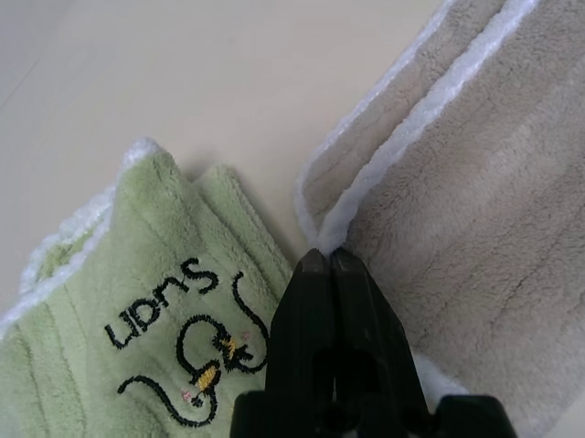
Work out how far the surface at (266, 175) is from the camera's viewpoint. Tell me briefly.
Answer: 17.9 cm from the camera.
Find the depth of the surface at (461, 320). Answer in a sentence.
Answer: The camera is 11.7 cm from the surface at (461, 320).
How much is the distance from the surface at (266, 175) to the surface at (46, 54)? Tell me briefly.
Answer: Around 21.1 cm, point to point.
